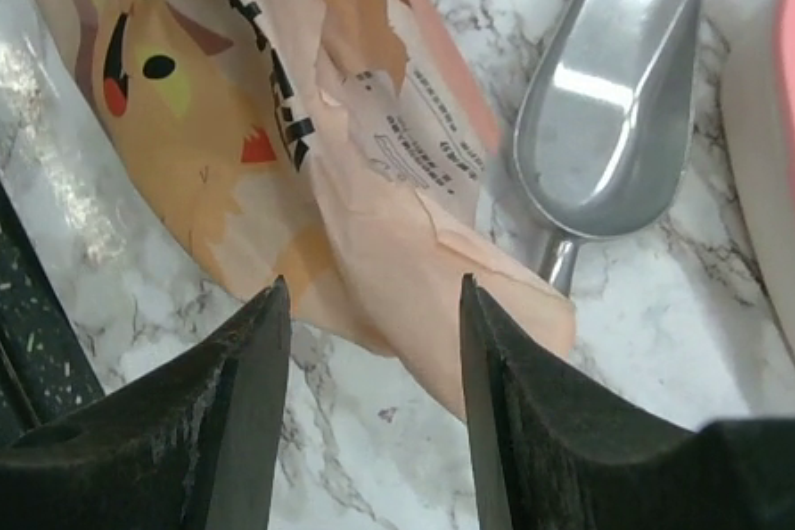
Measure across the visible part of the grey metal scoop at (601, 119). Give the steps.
Actual span ≈ 7.9 cm
Opposite edges: (526, 93), (688, 150)
Apparent span = √((688 − 526)² + (150 − 93)²) = 172 px
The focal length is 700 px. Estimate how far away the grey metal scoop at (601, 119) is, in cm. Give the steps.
Distance from the camera = focal length × actual span ÷ apparent span = 700 × 7.9 ÷ 172 = 32.2 cm
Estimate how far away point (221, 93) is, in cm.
20.4
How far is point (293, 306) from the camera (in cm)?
21.6
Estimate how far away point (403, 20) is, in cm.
19.4
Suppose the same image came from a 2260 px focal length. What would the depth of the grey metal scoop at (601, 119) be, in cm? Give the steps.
Distance from the camera = focal length × actual span ÷ apparent span = 2260 × 7.9 ÷ 172 = 103.8 cm
